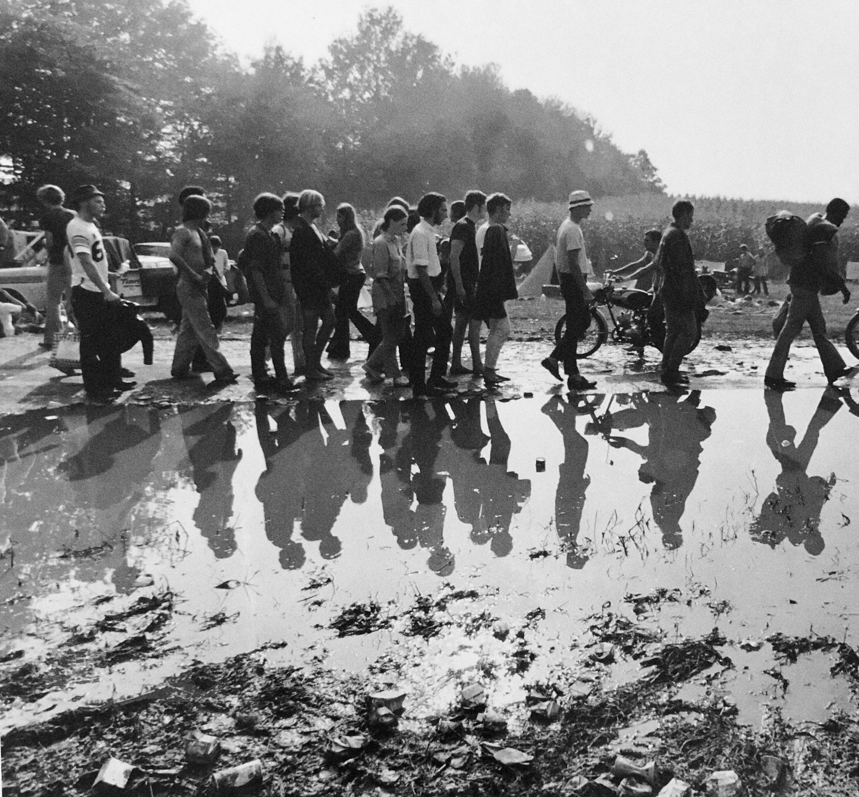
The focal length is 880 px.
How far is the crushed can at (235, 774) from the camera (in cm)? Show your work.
Endpoints: (215, 783), (262, 769)
Physical size ~ 15.5 cm
Size in the image = sqrt((262 - 215)**2 + (783 - 769)**2) = 49 px
Distance = focal length * physical size / size in the image = 880 * 15.5 / 49 = 278.4 cm
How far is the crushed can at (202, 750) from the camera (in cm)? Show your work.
Endpoints: (185, 748), (220, 748)
Physical size ~ 11.7 cm
Size in the image = 220 - 185 = 35 px
Distance = focal length * physical size / size in the image = 880 * 11.7 / 35 = 294.2 cm
